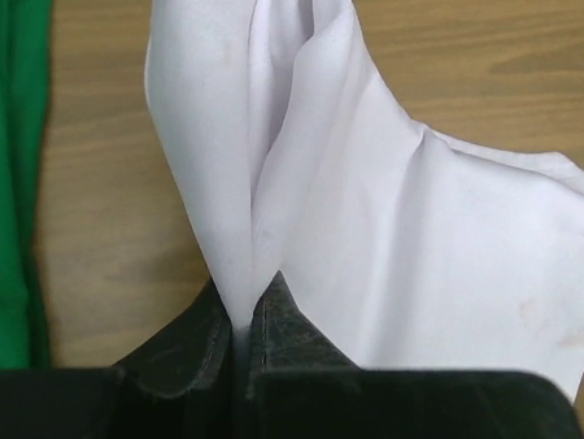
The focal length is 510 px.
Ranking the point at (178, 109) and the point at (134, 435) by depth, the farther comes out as the point at (178, 109).
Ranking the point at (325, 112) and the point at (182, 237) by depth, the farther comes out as the point at (182, 237).
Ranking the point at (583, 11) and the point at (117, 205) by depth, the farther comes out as the point at (583, 11).
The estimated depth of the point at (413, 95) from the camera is 235 millimetres.
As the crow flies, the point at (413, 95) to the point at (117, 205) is 141 millimetres.
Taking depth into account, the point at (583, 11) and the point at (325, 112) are 183 millimetres apart.
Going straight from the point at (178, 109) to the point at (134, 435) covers 90 millimetres.
